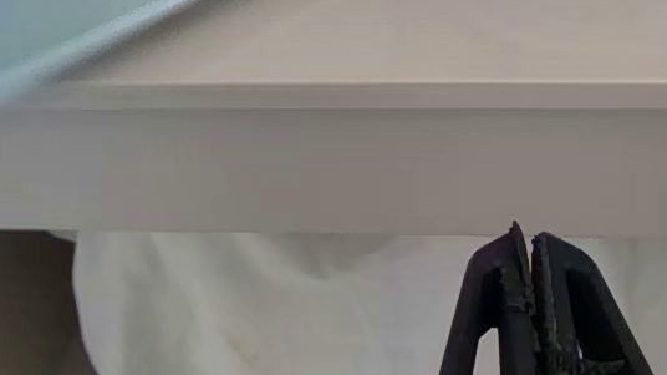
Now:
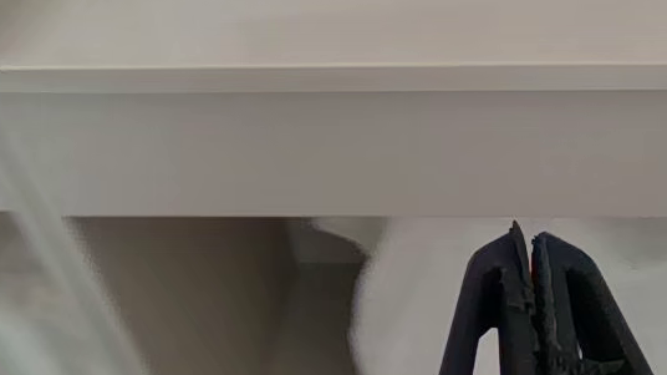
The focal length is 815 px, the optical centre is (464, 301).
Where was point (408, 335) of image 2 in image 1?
[125, 343]
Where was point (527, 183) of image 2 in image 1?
[85, 201]
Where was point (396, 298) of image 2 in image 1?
[104, 306]
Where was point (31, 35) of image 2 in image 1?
out of view
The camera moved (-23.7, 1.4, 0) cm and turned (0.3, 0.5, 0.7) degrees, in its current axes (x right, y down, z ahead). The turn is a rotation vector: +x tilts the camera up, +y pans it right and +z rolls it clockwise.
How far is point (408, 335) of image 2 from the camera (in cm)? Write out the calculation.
In image 1: (125, 343)
Lens distortion: small
Corrected for the turn = (125, 343) rotated by (-0.3, -0.5, -0.7) degrees = (117, 352)
Parallax in x = 117 - 408 = -291 px
Pixels from centre = 117 - 464 = -347 px
Depth = (focal length × move right - pixels from centre × move ahead) / parallax = (815 × (-23.7) - (-347) × 0) / (-291) = (-19315.5 - 0) / (-291) = -19315.5 / (-291) = 66.4 cm
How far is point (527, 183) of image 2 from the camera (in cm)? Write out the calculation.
In image 1: (85, 201)
Lens distortion: small
Corrected for the turn = (85, 201) rotated by (-0.3, -0.5, -0.7) degrees = (75, 210)
Parallax in x = 75 - 527 = -452 px
Pixels from centre = 75 - 464 = -389 px
Depth = (focal length × move right - pixels from centre × move ahead) / parallax = (815 × (-23.7) - (-389) × 0) / (-452) = (-19315.5 - 0) / (-452) = -19315.5 / (-452) = 42.7 cm
